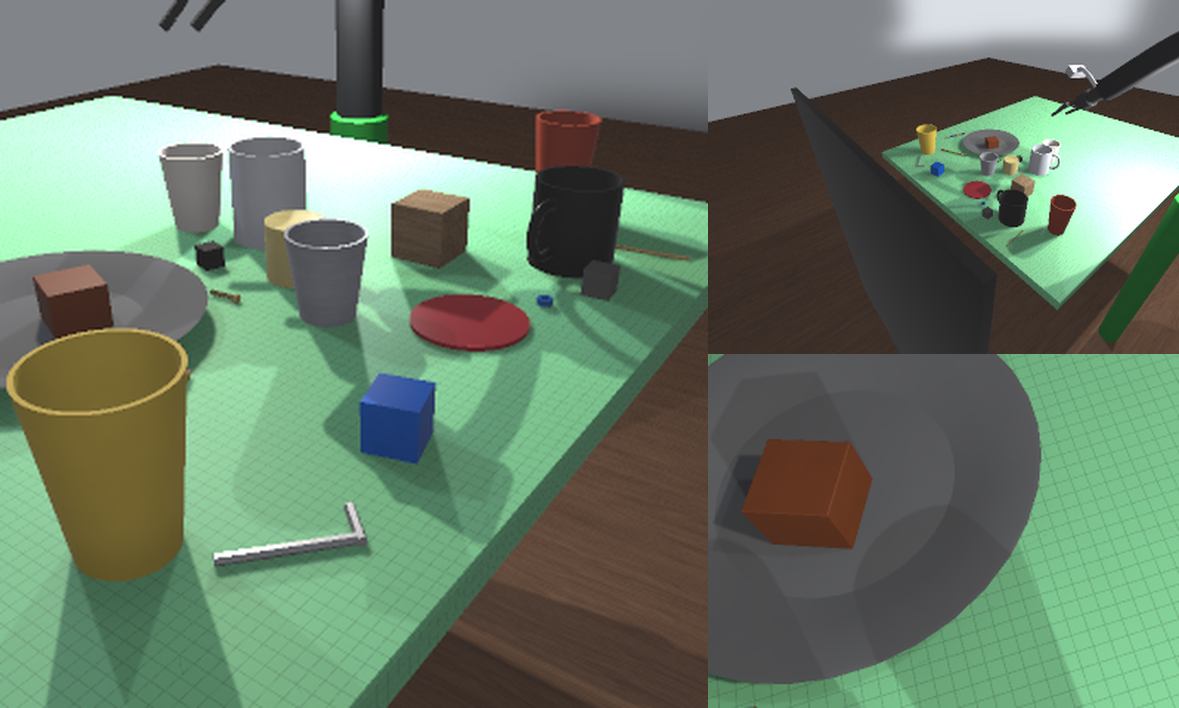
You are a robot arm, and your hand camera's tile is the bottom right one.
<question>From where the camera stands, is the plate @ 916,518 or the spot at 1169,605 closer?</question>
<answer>I'd say the spot at 1169,605.</answer>
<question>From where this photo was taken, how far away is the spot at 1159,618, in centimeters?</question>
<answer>The spot at 1159,618 sits about 35.9 centimeters away.</answer>
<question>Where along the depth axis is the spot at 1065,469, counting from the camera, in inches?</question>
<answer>16.5 inches.</answer>
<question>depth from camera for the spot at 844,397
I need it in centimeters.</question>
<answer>It's 48.4 centimeters away.</answer>
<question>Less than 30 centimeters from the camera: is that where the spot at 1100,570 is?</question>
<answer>No.</answer>
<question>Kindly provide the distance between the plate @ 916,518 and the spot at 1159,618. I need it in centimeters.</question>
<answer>Somewhere around 15.4 centimeters.</answer>
